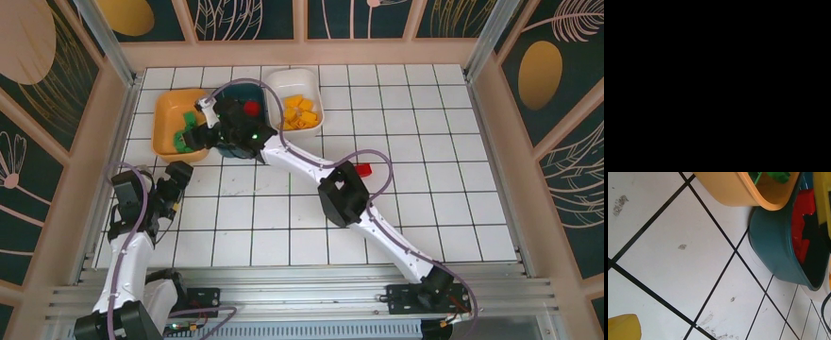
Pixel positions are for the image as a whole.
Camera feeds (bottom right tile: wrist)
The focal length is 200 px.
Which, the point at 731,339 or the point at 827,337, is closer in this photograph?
the point at 731,339

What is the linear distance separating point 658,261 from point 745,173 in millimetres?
102

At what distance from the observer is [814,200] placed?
1.157 ft

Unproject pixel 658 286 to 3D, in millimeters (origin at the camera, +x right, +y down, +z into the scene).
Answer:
(-53, 26, 174)

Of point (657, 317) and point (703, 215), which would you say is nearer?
point (657, 317)

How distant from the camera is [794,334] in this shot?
1.277ft

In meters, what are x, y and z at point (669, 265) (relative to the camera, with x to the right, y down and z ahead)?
(-0.045, 0.009, 0.181)

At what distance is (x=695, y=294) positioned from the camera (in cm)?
20.4

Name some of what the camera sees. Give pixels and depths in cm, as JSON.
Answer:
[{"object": "teal tray", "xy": [774, 251], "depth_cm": 24.1}, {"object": "desk", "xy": [650, 256], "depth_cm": 16.8}]

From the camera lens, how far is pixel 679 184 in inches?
7.29

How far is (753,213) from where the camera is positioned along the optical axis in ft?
0.825

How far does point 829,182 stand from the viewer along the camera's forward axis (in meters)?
0.121

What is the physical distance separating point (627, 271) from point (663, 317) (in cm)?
5.3

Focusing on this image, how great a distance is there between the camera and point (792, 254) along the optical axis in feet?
0.711

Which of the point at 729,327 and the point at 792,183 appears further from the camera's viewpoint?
the point at 729,327

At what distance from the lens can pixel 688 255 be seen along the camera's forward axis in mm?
195

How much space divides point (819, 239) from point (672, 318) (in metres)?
0.291

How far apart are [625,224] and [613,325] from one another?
3.66 inches
